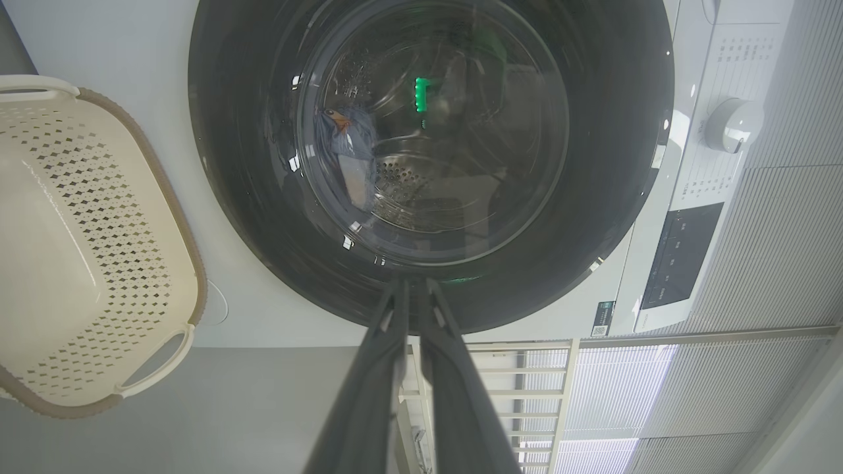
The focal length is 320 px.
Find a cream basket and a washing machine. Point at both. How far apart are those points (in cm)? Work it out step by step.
Cream basket: at (103, 274), depth: about 38.7 cm
Washing machine: at (504, 109), depth: about 34.0 cm
Gap in the image plane: about 52.5 cm
Depth gap = 38.7 - 34.0 = 4.7 cm
Distance = sqrt(gap in the image plane^2 + depth gap^2) = sqrt(52.5^2 + 4.7^2) = 52.7 cm
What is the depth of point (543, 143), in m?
0.340
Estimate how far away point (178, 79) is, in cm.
31.1
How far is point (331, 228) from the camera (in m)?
0.378
